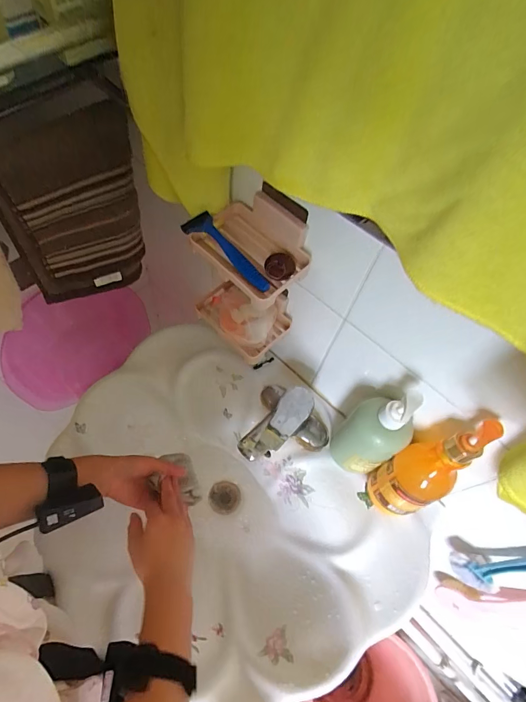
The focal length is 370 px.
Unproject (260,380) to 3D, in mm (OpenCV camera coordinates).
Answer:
(-13, 58, 620)

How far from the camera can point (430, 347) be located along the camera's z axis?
0.44 m

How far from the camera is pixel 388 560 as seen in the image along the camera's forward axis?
0.50 metres

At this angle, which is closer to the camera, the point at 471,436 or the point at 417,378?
the point at 471,436

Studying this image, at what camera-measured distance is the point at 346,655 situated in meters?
0.44

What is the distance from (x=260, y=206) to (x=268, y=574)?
55.0 cm

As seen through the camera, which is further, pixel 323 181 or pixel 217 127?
pixel 217 127

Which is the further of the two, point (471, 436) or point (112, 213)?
point (112, 213)

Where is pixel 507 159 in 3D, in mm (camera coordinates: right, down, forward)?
(138, -108, 247)

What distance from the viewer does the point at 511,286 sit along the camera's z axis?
291 millimetres

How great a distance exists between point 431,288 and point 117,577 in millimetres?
530

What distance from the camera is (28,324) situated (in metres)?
0.68

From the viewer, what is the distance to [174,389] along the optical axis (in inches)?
24.92

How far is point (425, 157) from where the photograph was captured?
0.30 meters

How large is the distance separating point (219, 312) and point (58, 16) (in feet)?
1.14

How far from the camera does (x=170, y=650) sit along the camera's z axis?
310mm

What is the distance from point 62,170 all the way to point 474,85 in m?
0.40

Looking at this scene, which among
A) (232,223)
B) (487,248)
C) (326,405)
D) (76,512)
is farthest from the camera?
(326,405)

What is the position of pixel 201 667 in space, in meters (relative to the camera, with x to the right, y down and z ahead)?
(-0.085, 0.425, 0.436)

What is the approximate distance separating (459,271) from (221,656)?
1.778 ft

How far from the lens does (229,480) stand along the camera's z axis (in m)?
0.67

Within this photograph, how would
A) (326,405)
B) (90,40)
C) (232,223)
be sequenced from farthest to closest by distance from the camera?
(326,405) → (232,223) → (90,40)

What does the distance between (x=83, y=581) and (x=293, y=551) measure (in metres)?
0.33
